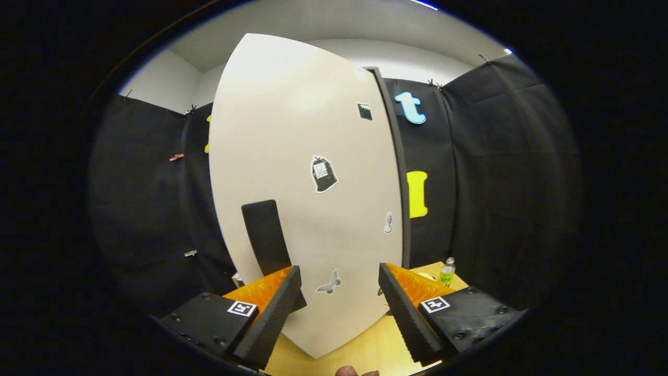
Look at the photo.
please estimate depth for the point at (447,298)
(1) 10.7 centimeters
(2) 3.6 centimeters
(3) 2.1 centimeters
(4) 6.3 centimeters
4
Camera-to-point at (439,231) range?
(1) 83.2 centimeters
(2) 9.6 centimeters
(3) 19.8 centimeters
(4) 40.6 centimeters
1
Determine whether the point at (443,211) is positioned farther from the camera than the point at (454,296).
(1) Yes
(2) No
1
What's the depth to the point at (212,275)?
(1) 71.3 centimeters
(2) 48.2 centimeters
1
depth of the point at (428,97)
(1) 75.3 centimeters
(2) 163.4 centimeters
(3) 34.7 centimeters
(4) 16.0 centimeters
1
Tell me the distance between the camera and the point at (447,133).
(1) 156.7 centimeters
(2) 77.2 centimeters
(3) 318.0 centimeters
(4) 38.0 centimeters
2
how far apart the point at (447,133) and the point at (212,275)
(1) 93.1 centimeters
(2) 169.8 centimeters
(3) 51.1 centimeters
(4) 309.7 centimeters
2
